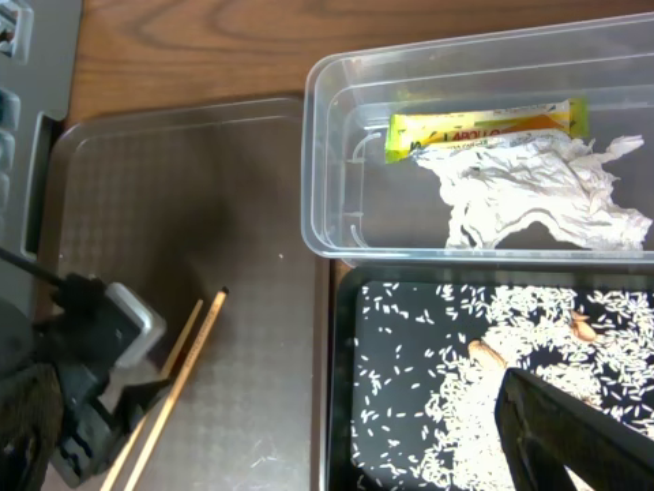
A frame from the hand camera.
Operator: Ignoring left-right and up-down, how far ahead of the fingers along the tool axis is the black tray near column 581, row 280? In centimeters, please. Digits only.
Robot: 19.9
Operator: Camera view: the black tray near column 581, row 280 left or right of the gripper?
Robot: right
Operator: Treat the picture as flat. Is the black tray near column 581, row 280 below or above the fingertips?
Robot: above
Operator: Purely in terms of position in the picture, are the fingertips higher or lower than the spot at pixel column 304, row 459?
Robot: higher
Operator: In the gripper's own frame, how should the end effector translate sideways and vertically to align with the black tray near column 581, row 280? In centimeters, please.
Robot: right: 21.5, down: 8.0
